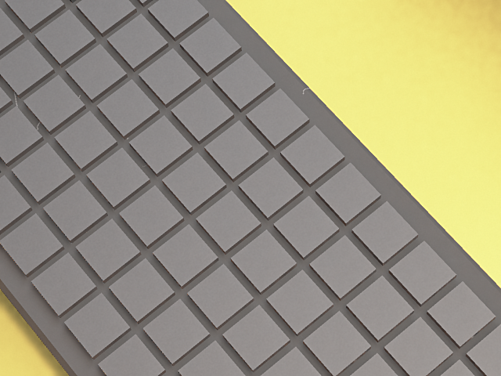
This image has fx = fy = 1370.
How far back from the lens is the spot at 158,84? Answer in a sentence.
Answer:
The spot at 158,84 lies at roughly 493 mm from the camera.
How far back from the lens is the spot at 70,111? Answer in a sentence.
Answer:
The spot at 70,111 lies at roughly 491 mm from the camera.
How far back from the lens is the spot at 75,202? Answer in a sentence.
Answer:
The spot at 75,202 lies at roughly 478 mm from the camera.
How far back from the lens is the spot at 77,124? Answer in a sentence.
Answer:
The spot at 77,124 lies at roughly 489 mm from the camera.
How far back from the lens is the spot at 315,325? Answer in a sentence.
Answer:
The spot at 315,325 lies at roughly 460 mm from the camera.
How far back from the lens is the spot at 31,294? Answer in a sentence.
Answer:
The spot at 31,294 lies at roughly 470 mm from the camera.
